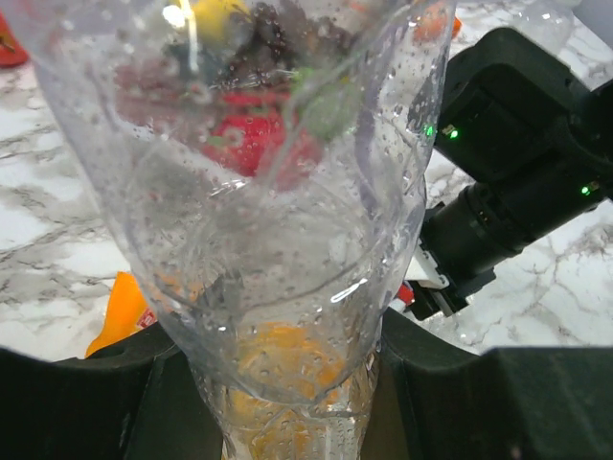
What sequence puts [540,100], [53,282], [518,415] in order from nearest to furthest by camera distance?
1. [518,415]
2. [540,100]
3. [53,282]

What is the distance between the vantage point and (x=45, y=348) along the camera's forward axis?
0.323 meters

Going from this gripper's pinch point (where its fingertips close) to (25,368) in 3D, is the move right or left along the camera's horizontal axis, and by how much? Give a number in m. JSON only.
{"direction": "left", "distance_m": 0.024}

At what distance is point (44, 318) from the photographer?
335 mm

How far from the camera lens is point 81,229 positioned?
381 mm

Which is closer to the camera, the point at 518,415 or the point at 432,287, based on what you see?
the point at 518,415

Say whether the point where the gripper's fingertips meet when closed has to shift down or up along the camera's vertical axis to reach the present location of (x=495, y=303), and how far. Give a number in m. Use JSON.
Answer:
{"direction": "down", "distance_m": 0.056}

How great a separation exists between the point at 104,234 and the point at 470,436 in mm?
410

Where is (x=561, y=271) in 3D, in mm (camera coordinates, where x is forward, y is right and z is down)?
(437, 297, 44)

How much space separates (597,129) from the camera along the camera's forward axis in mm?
187

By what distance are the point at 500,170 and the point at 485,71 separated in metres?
0.059

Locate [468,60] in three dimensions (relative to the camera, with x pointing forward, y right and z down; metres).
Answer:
(0.195, 0.084, -0.091)

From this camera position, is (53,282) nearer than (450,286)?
No

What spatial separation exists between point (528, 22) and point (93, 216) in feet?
1.629

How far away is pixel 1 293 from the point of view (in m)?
0.340

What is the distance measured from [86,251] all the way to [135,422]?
1.207ft

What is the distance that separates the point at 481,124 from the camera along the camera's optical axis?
0.655 feet

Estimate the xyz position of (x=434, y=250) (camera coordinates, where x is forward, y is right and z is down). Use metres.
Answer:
(0.272, 0.091, 0.012)

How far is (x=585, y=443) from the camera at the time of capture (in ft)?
0.096

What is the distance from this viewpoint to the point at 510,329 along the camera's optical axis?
392 mm

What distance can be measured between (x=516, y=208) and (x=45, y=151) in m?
0.474

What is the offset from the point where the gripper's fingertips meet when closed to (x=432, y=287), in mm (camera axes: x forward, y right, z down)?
(111, 92, 18)

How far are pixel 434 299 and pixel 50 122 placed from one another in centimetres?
47.0

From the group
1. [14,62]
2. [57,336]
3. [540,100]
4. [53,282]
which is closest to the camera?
[540,100]

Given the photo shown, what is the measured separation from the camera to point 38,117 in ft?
1.453

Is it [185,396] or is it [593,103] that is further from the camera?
[593,103]

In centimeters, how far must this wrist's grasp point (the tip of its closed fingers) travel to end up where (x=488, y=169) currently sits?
14.1
